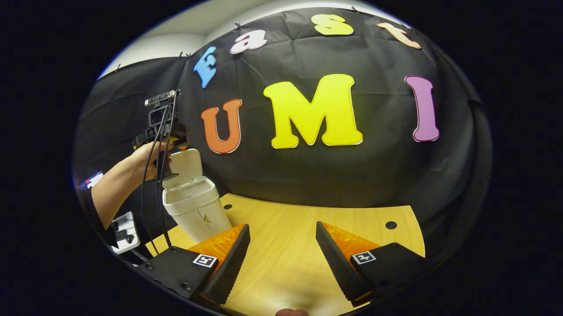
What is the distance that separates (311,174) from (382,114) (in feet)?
1.277

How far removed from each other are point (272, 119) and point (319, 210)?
1.685 ft

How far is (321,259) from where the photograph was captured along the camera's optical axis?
34.9 centimetres

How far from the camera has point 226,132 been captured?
0.651 meters

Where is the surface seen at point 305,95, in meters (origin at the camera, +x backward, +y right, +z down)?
(-0.462, 0.087, -0.282)

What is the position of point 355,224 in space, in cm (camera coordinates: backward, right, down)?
(-48.0, 30.7, 29.7)

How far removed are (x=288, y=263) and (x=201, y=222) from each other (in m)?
0.322

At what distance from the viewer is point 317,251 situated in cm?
38.7

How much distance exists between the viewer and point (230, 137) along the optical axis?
65.4 cm

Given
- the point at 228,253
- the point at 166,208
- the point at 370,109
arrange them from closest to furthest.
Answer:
the point at 228,253
the point at 166,208
the point at 370,109

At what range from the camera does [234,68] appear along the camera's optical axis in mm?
530

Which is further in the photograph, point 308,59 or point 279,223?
point 279,223

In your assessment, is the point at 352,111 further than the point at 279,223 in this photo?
No

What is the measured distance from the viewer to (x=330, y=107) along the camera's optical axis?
1.461 feet

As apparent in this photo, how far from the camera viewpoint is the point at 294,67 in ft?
1.446

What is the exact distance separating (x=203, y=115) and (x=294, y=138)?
540mm

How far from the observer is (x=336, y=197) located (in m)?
0.580

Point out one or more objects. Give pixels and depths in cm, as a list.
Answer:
- wooden table (308, 228): 51.8 cm
